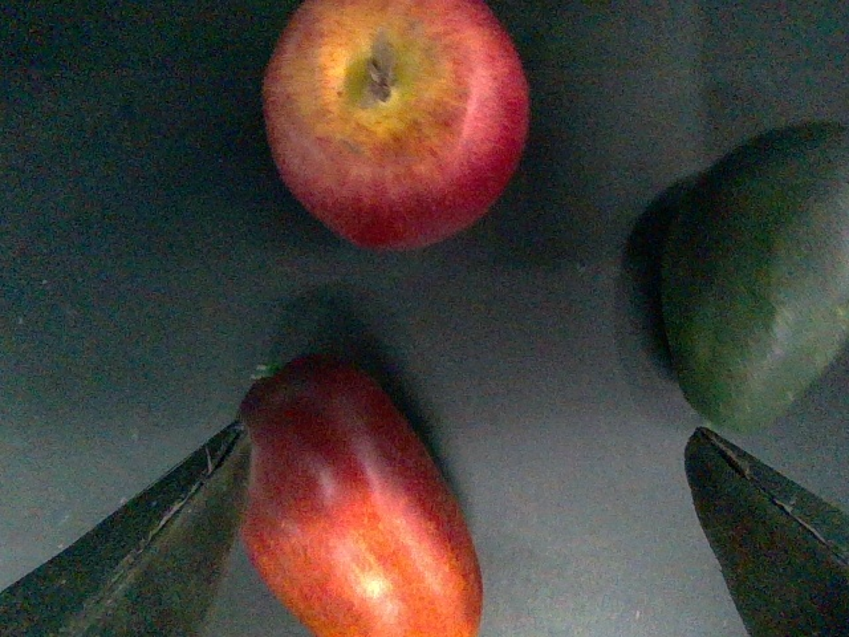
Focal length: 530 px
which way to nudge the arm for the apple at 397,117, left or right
Confirmed: left.
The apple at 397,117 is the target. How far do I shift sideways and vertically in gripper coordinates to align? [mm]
The sideways and vertical offset from the gripper's axis to the apple at 397,117 is 15 mm left and 49 mm up.
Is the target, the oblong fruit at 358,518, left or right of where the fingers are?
Left, no doubt.
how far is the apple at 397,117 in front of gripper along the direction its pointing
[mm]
Still 64 mm.
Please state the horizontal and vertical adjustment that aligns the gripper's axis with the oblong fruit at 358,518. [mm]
Move the gripper 27 mm left and 52 mm down.
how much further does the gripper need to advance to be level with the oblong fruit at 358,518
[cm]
Still 2.6 cm.
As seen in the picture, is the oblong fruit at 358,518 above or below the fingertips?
In the picture, the oblong fruit at 358,518 is below the fingertips.
